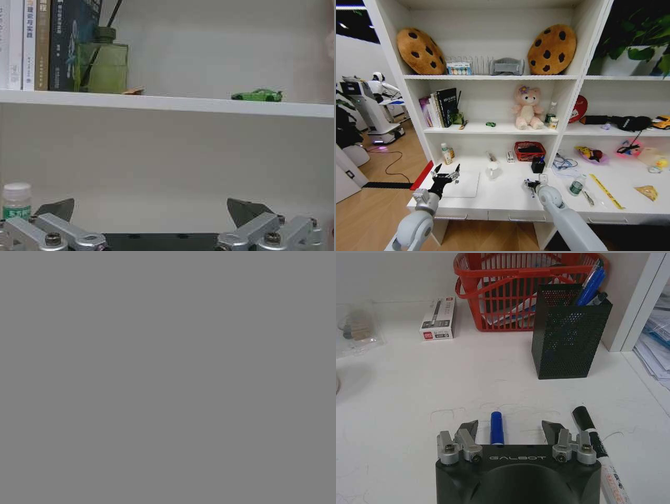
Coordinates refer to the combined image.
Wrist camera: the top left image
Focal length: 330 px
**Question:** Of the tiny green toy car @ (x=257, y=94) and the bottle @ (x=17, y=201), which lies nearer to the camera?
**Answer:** the bottle

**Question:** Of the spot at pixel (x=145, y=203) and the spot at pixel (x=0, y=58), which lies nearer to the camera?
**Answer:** the spot at pixel (x=0, y=58)

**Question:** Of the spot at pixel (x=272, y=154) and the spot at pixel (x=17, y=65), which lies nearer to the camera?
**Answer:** the spot at pixel (x=17, y=65)

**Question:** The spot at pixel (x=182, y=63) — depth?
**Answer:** 69.7cm

